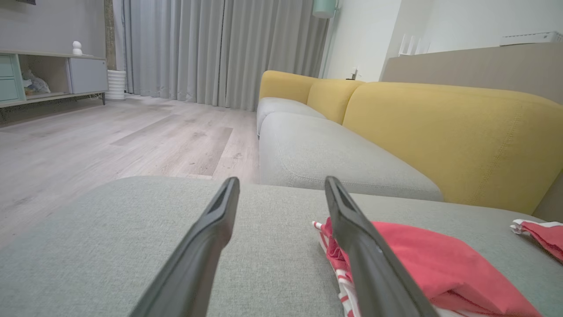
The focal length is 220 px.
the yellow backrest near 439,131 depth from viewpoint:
78 cm
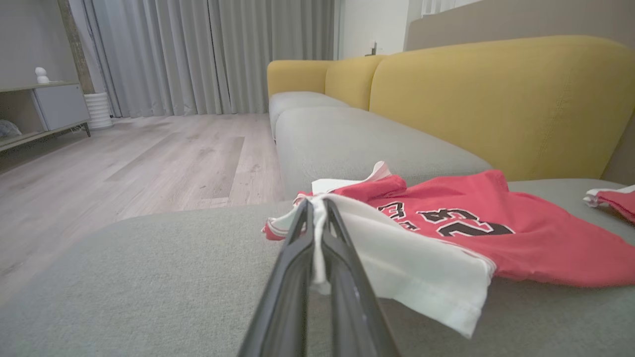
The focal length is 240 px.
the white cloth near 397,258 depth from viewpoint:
12 cm
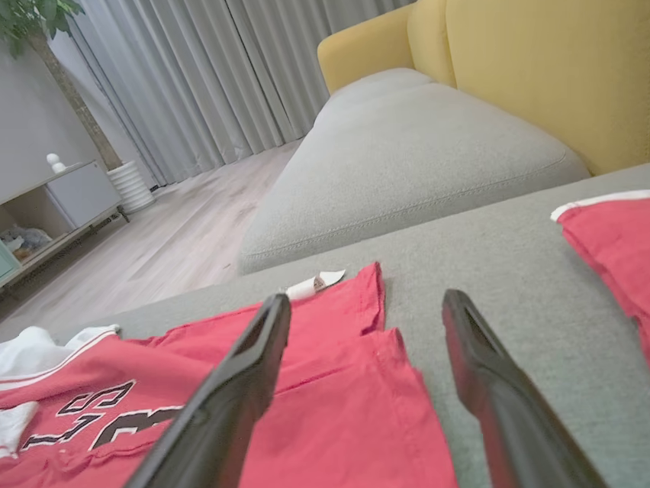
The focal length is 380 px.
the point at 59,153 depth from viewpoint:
295 cm
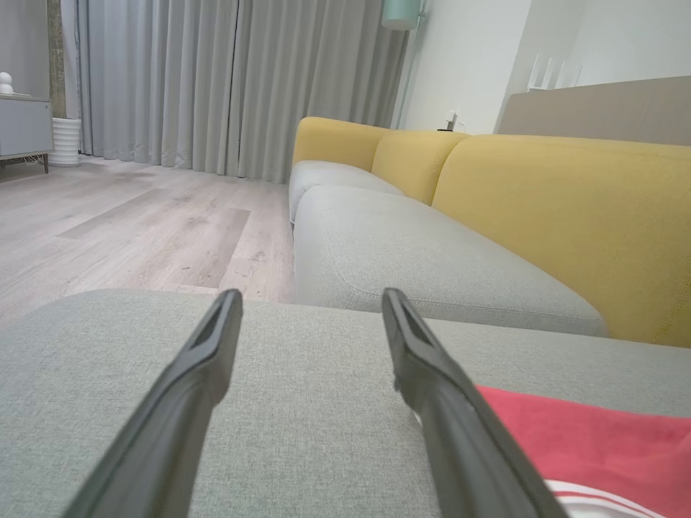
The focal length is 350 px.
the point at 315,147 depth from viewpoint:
275 cm
